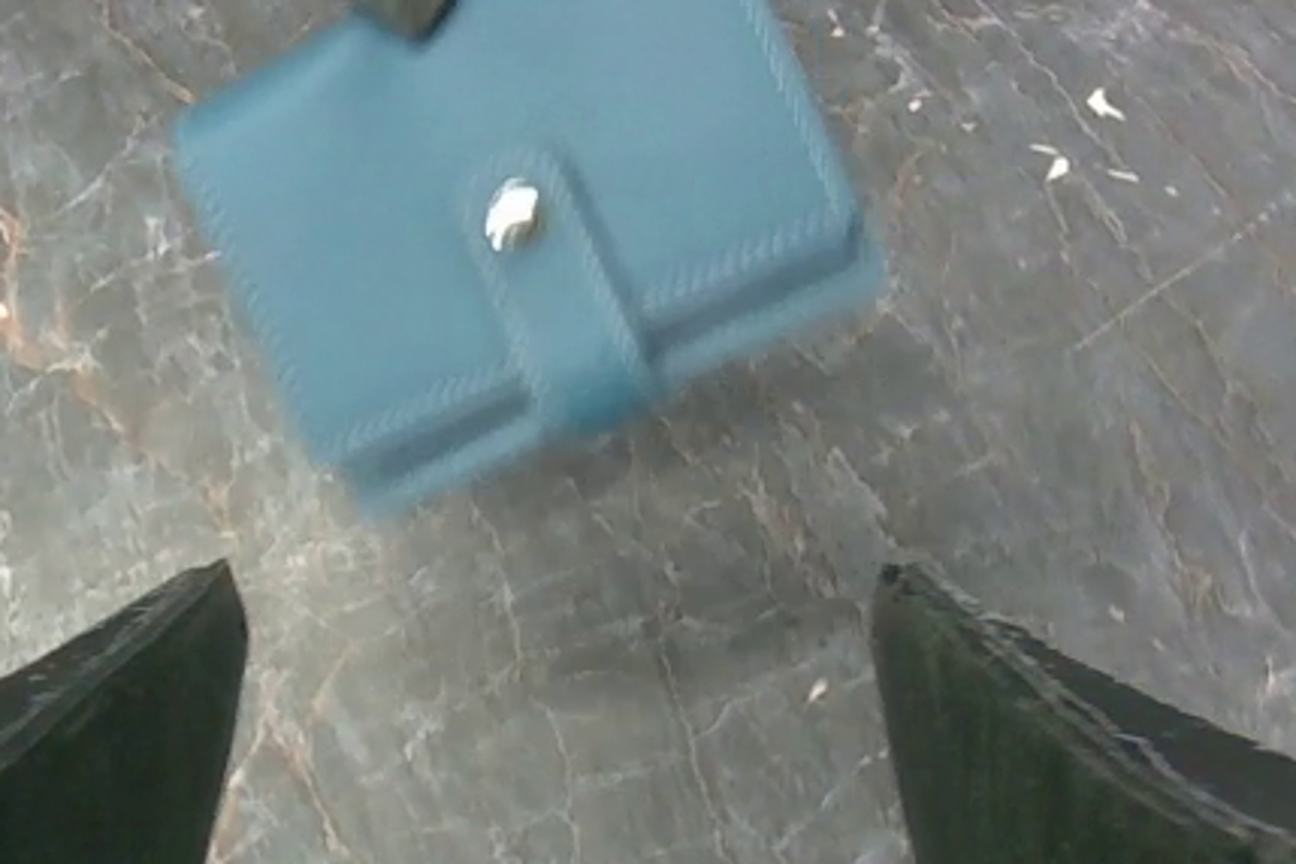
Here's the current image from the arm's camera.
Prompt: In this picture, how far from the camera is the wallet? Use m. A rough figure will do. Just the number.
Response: 0.22

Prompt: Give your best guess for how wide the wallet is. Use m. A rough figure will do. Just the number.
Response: 0.10

